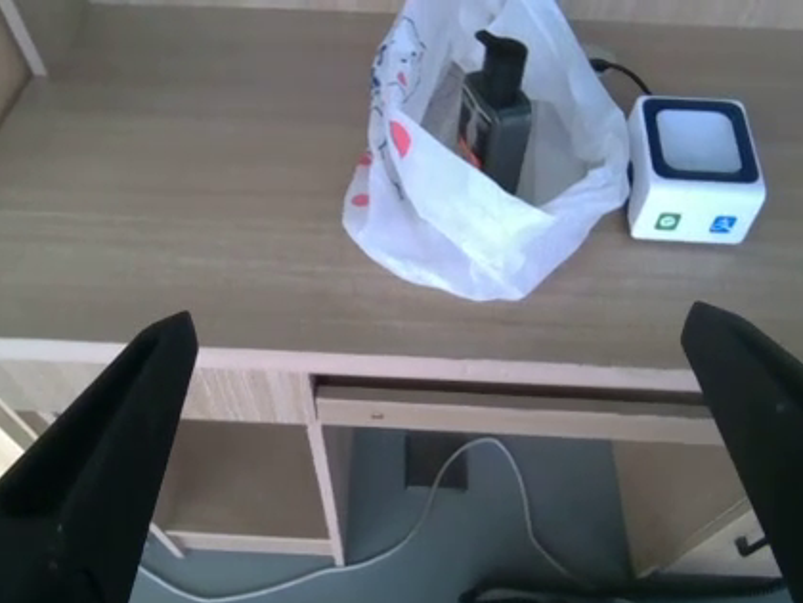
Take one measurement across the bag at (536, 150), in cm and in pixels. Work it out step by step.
Real span ≈ 20.5 cm
Edge pixels: (368, 150), (628, 150)
Apparent span = 628 - 368 = 260 px
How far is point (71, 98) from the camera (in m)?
0.624
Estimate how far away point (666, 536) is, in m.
0.939
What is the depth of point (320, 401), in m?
0.555
